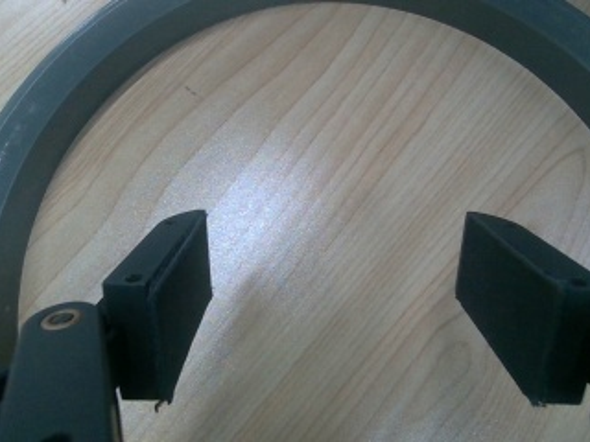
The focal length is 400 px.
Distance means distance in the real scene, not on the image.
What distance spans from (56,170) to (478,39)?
17.8 centimetres

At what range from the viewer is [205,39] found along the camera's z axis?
6.57 inches

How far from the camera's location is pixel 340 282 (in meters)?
0.141

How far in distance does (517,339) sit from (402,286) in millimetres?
63

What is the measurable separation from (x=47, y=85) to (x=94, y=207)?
0.046 m

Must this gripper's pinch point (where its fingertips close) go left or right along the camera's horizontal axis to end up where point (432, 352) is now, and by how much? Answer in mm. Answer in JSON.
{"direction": "right", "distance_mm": 36}

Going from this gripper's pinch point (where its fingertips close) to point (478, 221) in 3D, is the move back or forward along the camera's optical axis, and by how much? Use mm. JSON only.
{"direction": "back", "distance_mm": 20}

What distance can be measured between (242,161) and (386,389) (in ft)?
0.313

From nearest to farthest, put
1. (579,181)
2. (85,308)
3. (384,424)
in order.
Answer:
1. (85,308)
2. (384,424)
3. (579,181)

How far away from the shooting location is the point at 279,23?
6.65 inches

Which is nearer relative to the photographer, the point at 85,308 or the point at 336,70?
the point at 85,308

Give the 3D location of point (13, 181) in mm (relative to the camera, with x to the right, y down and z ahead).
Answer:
(-95, -13, 135)

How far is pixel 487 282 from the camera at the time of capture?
0.291 ft

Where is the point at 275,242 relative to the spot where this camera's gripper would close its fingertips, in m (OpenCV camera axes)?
(-0.018, 0.000, 0.031)

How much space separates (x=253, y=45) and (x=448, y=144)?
89 mm

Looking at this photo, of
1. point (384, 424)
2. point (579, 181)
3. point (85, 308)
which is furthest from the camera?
point (579, 181)

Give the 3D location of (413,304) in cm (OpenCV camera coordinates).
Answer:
(4.1, 2.9, 13.9)

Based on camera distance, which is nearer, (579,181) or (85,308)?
(85,308)

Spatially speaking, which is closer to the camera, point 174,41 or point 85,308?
point 85,308

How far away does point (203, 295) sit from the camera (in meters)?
0.102

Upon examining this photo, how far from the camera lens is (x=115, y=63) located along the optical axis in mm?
153

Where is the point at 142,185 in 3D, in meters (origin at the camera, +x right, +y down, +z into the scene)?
(-0.057, -0.013, 0.150)

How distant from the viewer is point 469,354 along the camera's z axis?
0.440ft

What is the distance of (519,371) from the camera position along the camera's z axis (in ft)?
0.254

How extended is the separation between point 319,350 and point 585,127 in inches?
5.33

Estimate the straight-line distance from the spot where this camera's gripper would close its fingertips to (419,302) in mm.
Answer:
47

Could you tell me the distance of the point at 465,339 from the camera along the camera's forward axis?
0.135 m
